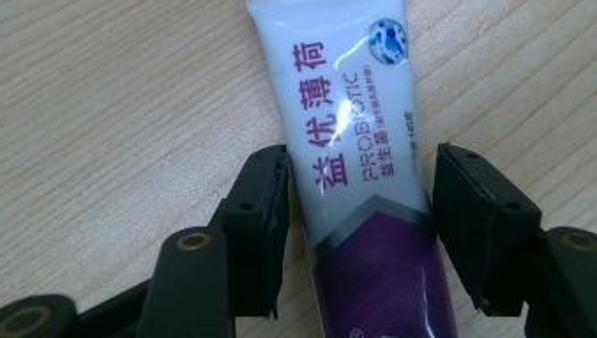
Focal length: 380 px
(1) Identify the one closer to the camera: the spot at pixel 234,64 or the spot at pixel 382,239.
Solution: The spot at pixel 382,239.
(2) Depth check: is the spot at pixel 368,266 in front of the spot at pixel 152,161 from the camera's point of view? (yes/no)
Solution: Yes.
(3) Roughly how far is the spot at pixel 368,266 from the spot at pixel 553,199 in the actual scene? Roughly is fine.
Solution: 69 mm.
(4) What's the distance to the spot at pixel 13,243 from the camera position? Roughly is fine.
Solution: 120 mm.
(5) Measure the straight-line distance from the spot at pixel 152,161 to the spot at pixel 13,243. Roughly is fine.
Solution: 48 mm.
